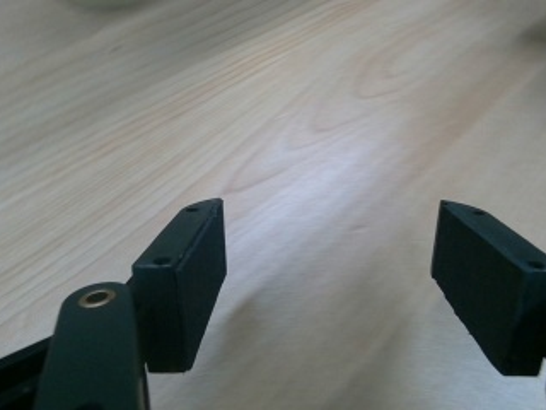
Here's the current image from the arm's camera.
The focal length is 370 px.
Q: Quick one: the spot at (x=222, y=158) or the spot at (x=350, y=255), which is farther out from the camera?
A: The spot at (x=222, y=158)
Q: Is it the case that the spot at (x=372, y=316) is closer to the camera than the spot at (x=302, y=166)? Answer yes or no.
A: Yes
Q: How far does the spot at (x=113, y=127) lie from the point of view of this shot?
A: 161 mm
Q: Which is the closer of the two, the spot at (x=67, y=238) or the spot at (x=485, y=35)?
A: The spot at (x=67, y=238)
